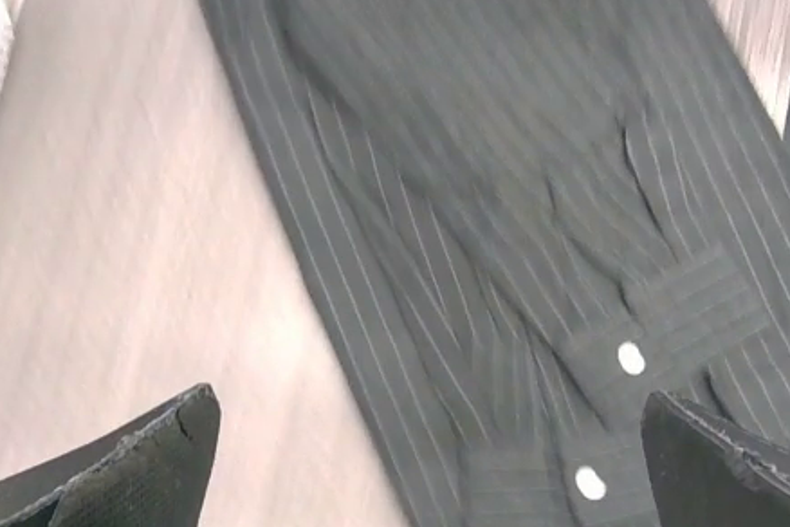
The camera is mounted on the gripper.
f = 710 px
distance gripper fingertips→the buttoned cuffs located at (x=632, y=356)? ~25.6 cm
